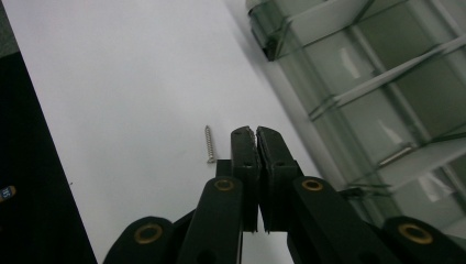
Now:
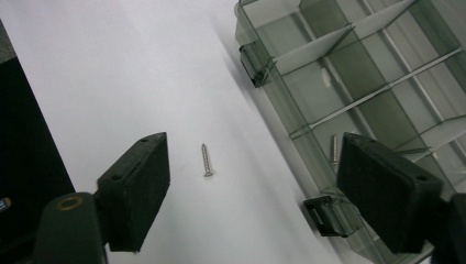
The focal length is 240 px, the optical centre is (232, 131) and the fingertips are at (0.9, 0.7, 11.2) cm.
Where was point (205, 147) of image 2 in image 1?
[210, 129]
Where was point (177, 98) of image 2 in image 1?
[179, 75]
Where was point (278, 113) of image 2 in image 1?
[295, 90]
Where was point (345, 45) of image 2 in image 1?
[378, 11]
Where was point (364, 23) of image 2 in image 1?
out of view
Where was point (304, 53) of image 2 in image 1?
[328, 14]
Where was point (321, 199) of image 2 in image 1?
[348, 192]
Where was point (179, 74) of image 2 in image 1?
[182, 48]
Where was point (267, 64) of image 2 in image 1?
[281, 27]
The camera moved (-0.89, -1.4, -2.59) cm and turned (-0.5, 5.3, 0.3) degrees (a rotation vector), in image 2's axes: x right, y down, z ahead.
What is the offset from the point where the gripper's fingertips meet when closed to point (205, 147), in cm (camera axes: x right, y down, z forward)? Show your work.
Same point in image 1: (210, 129)
Lens distortion: small
Without the rotation = (210, 129) rotated by (0.5, -5.3, -0.3) degrees = (187, 127)
Shift in y = 127 − 147 = -20 px
Pixels from centre = 127 − 131 = -4 px
Depth = (focal length × move down − pixels from centre × move ahead) / shift = (240 × (-1.4) − (-4) × (-2.59)) / (-20) = (-336 − 10.36) / (-20) = -346.36 / (-20) = 17.3 cm
Right of the camera = (x − centre x) × depth / focal length = (205 − 232) × 17.3 / 240 = -1.9 cm
Down from the camera = (y − centre y) × depth / focal length = (147 − 131) × 17.3 / 240 = 1.2 cm
From the fingertips = (right, down, depth) − fingertips = (-1.9, 1.2, 17.3) − (0.9, 0.7, 11.2) = (-2.8, 0.5, 6.1) cm
Would closing now pinch that exact spot? no
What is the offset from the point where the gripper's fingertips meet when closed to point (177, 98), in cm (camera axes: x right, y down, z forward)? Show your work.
Same point in image 1: (179, 75)
Lens distortion: small
Without the rotation = (179, 75) rotated by (0.5, -5.3, -0.3) degrees = (155, 72)
Shift in y = 72 − 98 = -26 px
Pixels from centre = 72 − 131 = -59 px
Depth = (focal length × move down − pixels from centre × move ahead) / shift = (240 × (-1.4) − (-59) × (-2.59)) / (-26) = (-336 − 152.81) / (-26) = -488.81 / (-26) = 18.8 cm
Right of the camera = (x − centre x) × depth / focal length = (177 − 232) × 18.8 / 240 = -4.3 cm
Down from the camera = (y − centre y) × depth / focal length = (98 − 131) × 18.8 / 240 = -2.6 cm
From the fingertips = (right, down, depth) − fingertips = (-4.3, -2.6, 18.8) − (0.9, 0.7, 11.2) = (-5.2, -3.3, 7.6) cm
Would closing now pinch that exact spot? no
